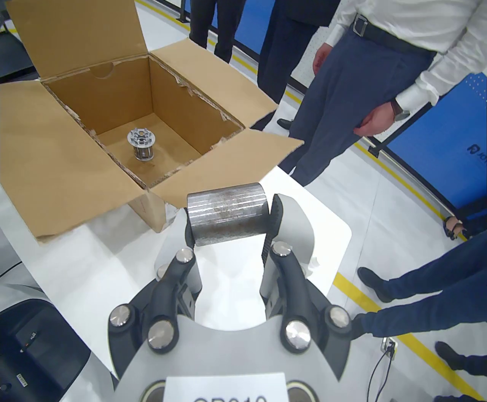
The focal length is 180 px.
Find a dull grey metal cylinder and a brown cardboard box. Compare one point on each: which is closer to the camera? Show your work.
Dull grey metal cylinder: at (224, 213), depth ≈ 11.3 cm
Brown cardboard box: at (50, 152), depth ≈ 20.7 cm
Compare the depths: 11.3 < 20.7
Closer: dull grey metal cylinder
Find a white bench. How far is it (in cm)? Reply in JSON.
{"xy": [94, 262], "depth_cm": 32.0}
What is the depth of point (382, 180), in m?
1.743
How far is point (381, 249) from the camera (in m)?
1.302
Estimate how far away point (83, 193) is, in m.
0.196
